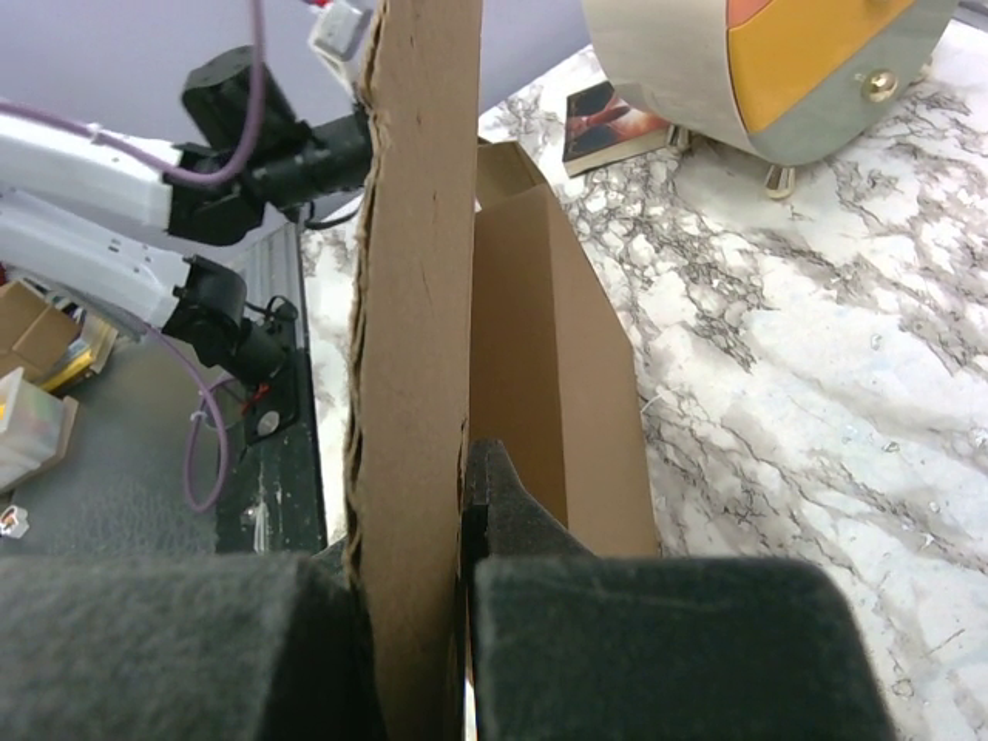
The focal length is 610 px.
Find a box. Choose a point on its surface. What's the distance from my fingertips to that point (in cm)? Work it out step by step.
Where the fingertips would meet: at (469, 448), depth ~ 14.9 cm
Box: at (36, 331), depth ~ 85.5 cm
Ahead = object depth - fingertip depth = 85.5 - 14.9 = 70.6 cm
Right of the fingertips ~ -64.9 cm
Down from the fingertips ~ -7.8 cm
Straight-line distance = sqrt(ahead**2 + right**2 + down**2) = sqrt(70.6**2 + (-64.9)**2 + (-7.8)**2) = 96.2 cm
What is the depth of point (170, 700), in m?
0.029
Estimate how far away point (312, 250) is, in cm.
83.3
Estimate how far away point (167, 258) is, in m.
0.591
